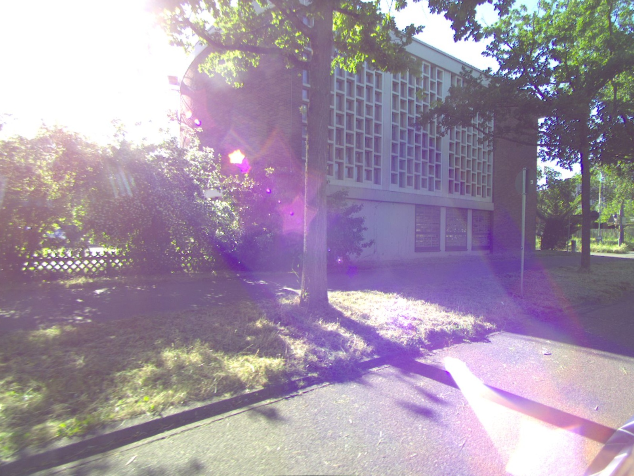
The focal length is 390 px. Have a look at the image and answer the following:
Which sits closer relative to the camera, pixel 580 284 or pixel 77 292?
pixel 77 292

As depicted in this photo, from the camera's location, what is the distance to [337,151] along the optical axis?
654 inches

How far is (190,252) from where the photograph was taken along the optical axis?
12.5m

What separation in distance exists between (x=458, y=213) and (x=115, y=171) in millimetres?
17429

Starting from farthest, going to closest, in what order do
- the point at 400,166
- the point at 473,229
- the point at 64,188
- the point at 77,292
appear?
the point at 473,229 > the point at 400,166 > the point at 64,188 > the point at 77,292

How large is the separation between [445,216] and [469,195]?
8.06ft

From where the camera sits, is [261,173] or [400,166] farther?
[400,166]

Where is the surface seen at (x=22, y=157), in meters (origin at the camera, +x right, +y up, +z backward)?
(-7.19, 1.89, -9.57)

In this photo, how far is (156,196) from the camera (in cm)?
1033

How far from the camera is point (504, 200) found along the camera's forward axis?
24370mm

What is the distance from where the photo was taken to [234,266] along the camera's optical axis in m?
13.3

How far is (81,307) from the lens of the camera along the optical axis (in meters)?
6.87

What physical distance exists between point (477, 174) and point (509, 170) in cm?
342

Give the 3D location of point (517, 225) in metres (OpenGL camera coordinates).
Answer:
(12.96, 0.81, -25.43)

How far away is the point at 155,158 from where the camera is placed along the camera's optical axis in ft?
32.7

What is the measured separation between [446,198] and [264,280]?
13.5m

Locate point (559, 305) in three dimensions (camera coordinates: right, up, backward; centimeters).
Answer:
(504, -134, -821)

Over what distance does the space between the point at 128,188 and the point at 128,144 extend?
5.13ft

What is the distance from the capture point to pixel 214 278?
35.3 ft

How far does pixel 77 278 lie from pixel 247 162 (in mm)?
8185

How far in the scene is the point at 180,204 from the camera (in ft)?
38.1

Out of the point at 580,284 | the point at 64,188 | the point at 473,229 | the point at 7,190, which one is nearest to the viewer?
the point at 7,190

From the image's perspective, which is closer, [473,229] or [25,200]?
[25,200]
